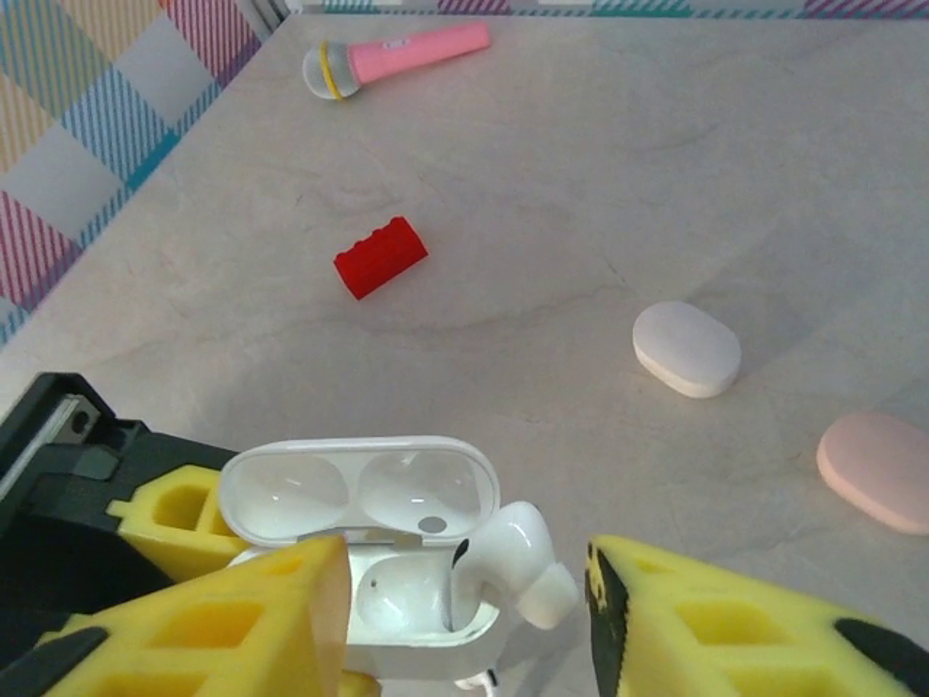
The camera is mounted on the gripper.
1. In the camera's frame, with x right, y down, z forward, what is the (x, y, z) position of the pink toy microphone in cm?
(-6.1, -27.4, 52.8)
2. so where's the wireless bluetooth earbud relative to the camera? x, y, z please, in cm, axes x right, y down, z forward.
(0.9, 3.7, 10.2)
